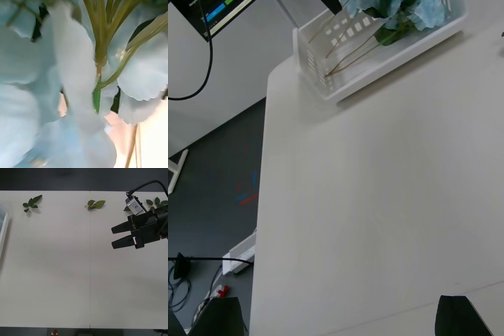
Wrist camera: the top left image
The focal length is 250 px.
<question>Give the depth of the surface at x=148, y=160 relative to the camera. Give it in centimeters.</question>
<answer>That's 24.6 cm.</answer>
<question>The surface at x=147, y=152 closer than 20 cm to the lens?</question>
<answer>No</answer>
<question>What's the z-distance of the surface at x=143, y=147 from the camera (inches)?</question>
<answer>I'd estimate 9.6 in.</answer>
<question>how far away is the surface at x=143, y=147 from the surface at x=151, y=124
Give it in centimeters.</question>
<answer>Roughly 2.5 cm.</answer>
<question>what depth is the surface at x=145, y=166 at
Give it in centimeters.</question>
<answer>24.8 cm, roughly.</answer>
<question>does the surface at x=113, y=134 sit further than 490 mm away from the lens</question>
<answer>No</answer>
